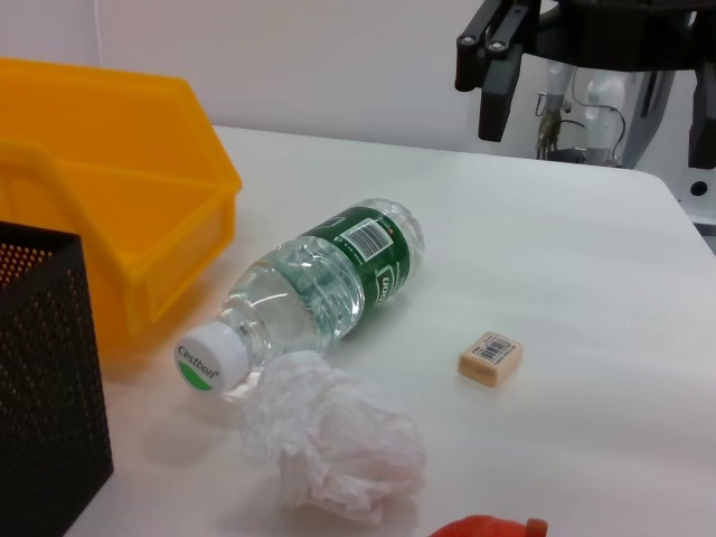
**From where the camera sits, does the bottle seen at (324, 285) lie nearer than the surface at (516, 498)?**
no

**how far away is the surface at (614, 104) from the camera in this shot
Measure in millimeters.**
1708 millimeters

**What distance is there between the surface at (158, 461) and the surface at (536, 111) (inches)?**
92.2 inches

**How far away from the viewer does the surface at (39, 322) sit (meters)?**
0.221 meters

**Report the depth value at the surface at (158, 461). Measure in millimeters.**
295 millimeters

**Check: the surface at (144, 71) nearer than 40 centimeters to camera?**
no

